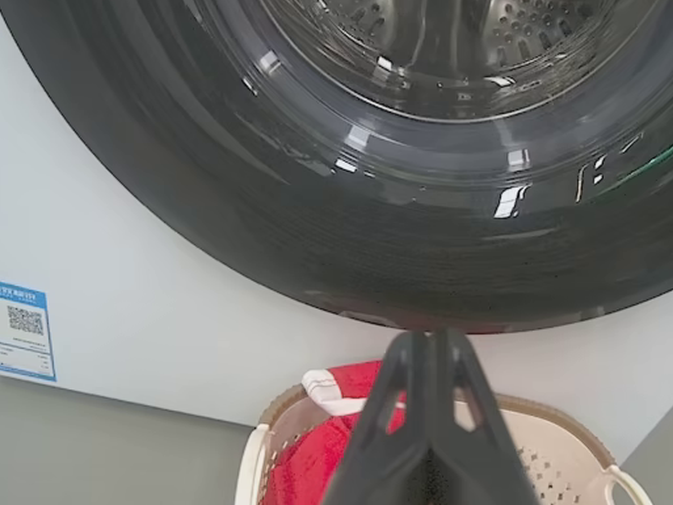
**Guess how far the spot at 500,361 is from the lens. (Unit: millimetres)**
519mm

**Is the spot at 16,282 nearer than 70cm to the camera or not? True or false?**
True

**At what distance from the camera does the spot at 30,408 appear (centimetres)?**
57cm

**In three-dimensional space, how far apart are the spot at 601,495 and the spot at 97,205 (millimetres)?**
461mm

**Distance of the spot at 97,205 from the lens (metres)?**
0.44m

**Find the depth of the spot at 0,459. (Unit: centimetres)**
53cm

